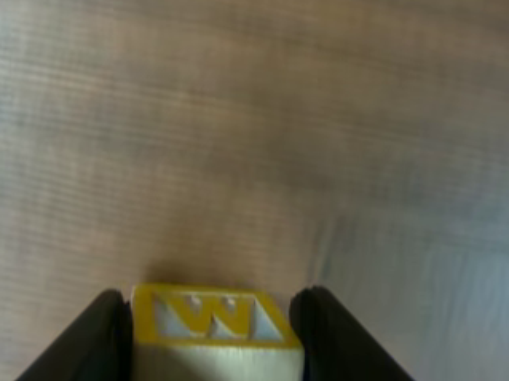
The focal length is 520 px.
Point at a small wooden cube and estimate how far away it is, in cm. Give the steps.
Location: (217, 369)
Endpoints: (133, 351), (304, 356)
Size in pixels = √((304 - 133)² + (356 - 351)²) = 171 px
Physical size ≈ 2.7 cm
Distance from the camera = focal length · physical size / size in pixels = 520 · 2.7 / 171 = 8.2 cm
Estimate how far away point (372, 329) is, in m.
0.12
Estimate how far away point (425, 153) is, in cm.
12.2
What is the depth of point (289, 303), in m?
0.12
